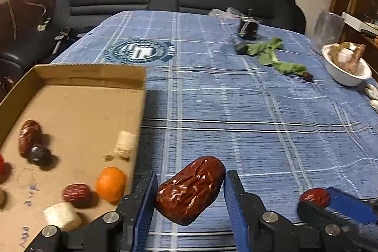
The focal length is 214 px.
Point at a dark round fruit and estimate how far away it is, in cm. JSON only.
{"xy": [39, 155], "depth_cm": 18.3}
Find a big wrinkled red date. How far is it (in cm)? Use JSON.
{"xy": [190, 190], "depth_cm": 10.1}
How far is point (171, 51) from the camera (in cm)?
44.1
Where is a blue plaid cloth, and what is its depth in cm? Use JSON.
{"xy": [261, 112], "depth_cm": 31.3}
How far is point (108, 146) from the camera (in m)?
0.23
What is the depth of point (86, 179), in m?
0.19
